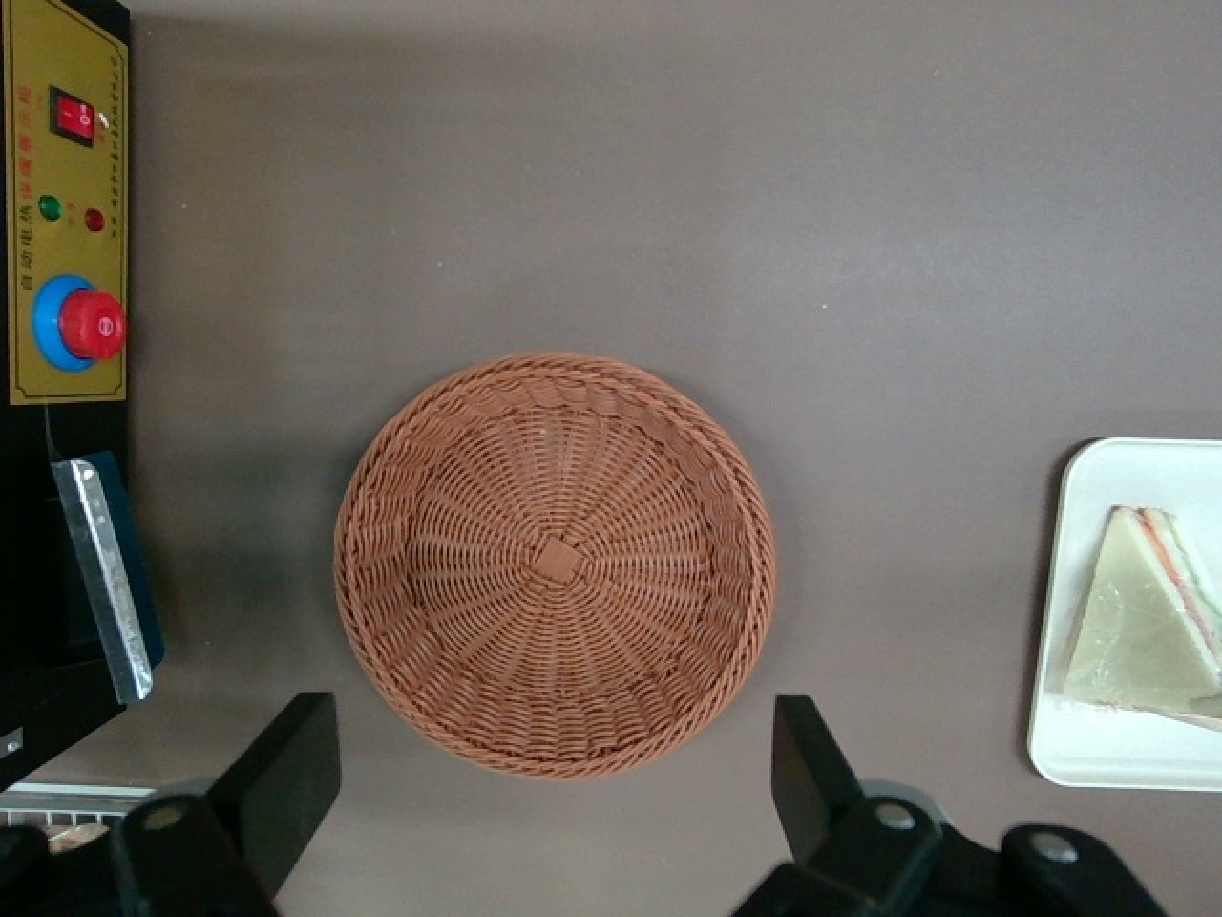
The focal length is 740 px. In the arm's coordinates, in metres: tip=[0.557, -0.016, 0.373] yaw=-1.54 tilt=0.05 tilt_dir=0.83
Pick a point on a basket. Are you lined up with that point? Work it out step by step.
Basket: pixel (558, 554)
Spot straight below the gripper: (612, 475)
Gap right in the image ≈ -0.039 m
Gap up in the image ≈ -0.057 m
Image right, in the arm's axes = (cos(yaw), sin(yaw)) = (cos(-1.54), sin(-1.54)) = (0.031, -1.000)
Image up, in the arm's axes = (-sin(yaw), cos(yaw)) = (1.000, 0.031)
Move = gap right * image right + gap up * image up = -0.039 * (0.031, -1.000) + (-0.057) * (1.000, 0.031) = (-0.058, 0.037) m
Target = tip + move = (0.557, -0.016) + (-0.058, 0.037) = (0.499, 0.021) m
Length of the move = sqrt((-0.058)^2 + 0.037^2) = 0.069 m
Lined up (within 0.02 m)? 0.069 >= 0.02, so no
